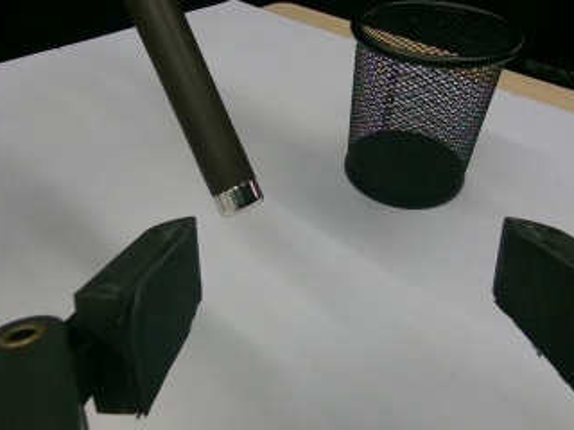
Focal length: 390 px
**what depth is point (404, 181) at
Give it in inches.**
Estimated at 9.2 inches.

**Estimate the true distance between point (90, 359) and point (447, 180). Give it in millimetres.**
~220 millimetres

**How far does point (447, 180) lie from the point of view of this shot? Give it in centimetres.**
Around 23.5 centimetres.

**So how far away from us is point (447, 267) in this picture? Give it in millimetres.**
Approximately 210 millimetres.

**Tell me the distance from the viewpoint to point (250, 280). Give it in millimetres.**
About 210 millimetres.

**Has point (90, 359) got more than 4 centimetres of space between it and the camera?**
yes

